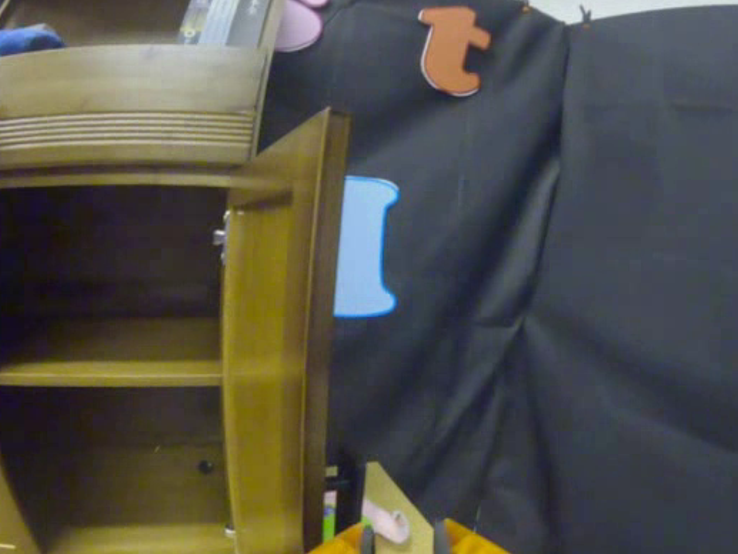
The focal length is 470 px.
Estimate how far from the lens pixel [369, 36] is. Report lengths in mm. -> about 671 mm
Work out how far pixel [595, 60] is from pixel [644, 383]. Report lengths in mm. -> about 597 mm
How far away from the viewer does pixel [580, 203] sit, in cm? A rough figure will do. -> about 60 cm
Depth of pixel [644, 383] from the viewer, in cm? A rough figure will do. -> about 45 cm
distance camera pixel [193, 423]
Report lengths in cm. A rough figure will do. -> about 60 cm
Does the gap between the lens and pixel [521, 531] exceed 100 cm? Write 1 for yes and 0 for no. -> 0
